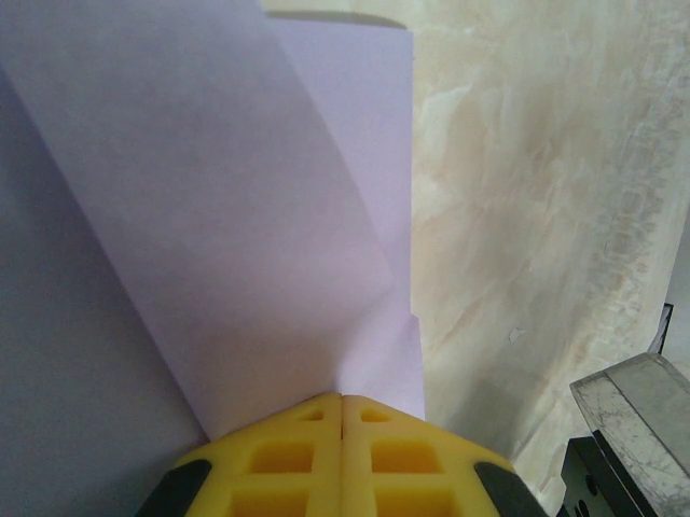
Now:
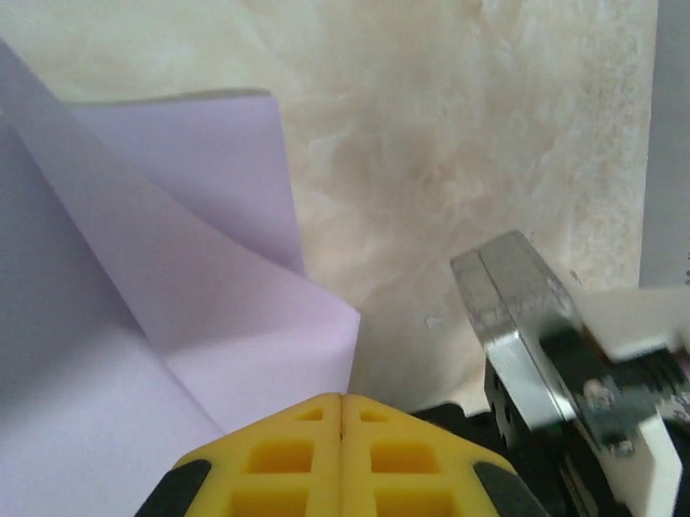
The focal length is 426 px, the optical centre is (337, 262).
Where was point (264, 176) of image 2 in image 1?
[363, 153]
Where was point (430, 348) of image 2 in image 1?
[508, 367]
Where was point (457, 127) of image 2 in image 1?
[575, 86]
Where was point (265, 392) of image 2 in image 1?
hidden
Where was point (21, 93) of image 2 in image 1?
out of view
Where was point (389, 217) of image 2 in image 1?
[496, 209]
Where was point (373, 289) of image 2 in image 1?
[467, 306]
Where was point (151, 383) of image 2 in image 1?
hidden
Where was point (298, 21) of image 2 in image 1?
out of view
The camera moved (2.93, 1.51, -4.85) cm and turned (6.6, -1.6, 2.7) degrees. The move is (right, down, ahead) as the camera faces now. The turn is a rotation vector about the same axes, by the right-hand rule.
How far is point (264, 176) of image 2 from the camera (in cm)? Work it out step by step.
Same point in image 1: (363, 153)
Lens distortion: small
Without the rotation = (363, 153) rotated by (-6.6, 1.6, -2.7) degrees = (370, 202)
Shift in x = 370 − 264 = 106 px
Pixels from centre = 370 − 337 = 33 px
Depth = (focal length × move right − pixels from centre × move ahead) / shift = (426 × 2.93 − 33 × (-4.85)) / 106 = (1248.18 − (-160.05)) / 106 = 1408.23 / 106 = 13.3 cm
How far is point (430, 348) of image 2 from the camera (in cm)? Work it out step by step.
Same point in image 1: (508, 367)
Lens distortion: small
Without the rotation = (508, 367) rotated by (-6.6, 1.6, -2.7) degrees = (535, 413)
Shift in x = 535 − 430 = 105 px
Pixels from centre = 535 − 337 = 198 px
Depth = (focal length × move right − pixels from centre × move ahead) / shift = (426 × 2.93 − 198 × (-4.85)) / 105 = (1248.18 − (-960.3)) / 105 = 2208.48 / 105 = 21.0 cm
